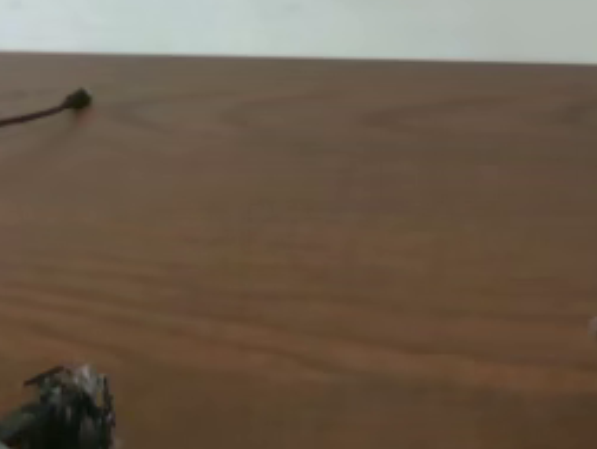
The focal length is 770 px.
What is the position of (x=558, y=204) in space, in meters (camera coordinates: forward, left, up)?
(0.421, -0.148, 0.011)

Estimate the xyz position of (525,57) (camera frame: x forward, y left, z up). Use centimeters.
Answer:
(58.0, -17.8, 13.2)

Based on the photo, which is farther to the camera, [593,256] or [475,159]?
[475,159]

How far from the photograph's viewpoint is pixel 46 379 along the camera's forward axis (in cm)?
37.1

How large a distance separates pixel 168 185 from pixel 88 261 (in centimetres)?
7.6

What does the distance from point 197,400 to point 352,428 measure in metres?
0.070

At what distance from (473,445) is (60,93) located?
1.514 ft

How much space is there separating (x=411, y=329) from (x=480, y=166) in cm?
15.0

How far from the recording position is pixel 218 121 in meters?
0.566

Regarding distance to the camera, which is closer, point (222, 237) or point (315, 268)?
point (315, 268)

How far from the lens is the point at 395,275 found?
1.290 ft

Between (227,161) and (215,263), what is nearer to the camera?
(215,263)

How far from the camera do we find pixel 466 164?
0.472 metres

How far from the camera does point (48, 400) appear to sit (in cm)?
9.5

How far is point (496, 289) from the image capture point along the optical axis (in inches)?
14.56

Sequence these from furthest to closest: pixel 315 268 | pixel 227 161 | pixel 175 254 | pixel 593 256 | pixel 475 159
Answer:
pixel 227 161 → pixel 475 159 → pixel 175 254 → pixel 315 268 → pixel 593 256

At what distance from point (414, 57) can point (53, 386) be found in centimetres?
37.3

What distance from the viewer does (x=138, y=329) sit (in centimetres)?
39.0

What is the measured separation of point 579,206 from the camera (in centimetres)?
41.8

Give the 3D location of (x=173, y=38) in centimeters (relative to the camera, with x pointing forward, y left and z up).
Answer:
(67.1, 10.1, 15.6)

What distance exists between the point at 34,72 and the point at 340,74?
0.843 feet

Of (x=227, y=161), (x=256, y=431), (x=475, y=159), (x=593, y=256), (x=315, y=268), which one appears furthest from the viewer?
(x=227, y=161)

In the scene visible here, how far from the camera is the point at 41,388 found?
368 mm
